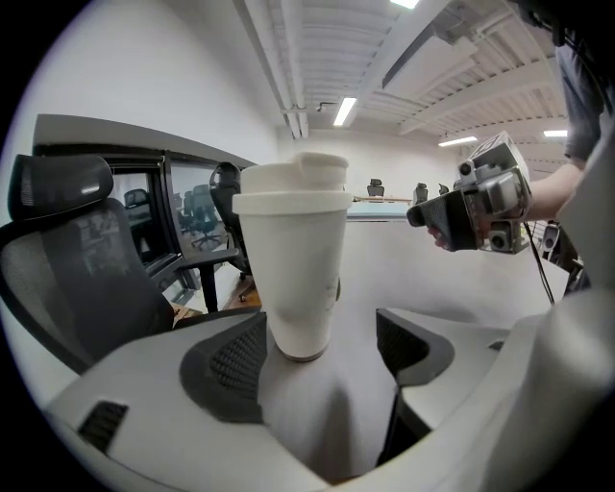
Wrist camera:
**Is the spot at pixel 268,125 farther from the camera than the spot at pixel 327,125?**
no

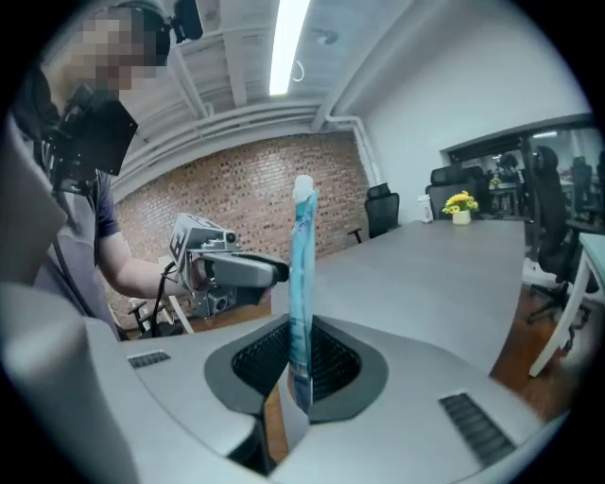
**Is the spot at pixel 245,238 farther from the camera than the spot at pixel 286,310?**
yes

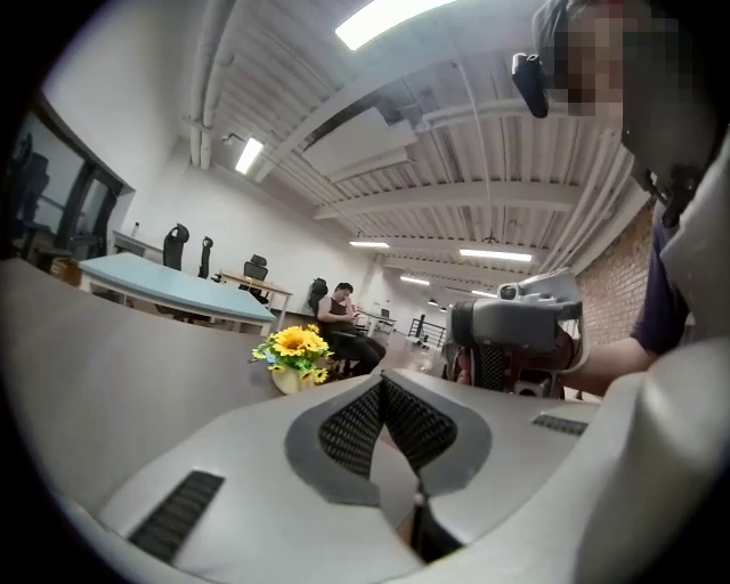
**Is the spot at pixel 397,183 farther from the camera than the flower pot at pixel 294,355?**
yes

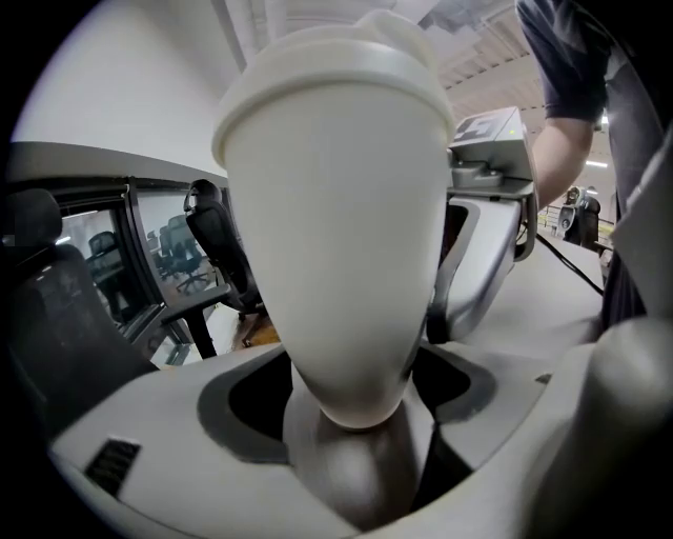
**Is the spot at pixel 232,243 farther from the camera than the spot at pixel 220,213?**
yes

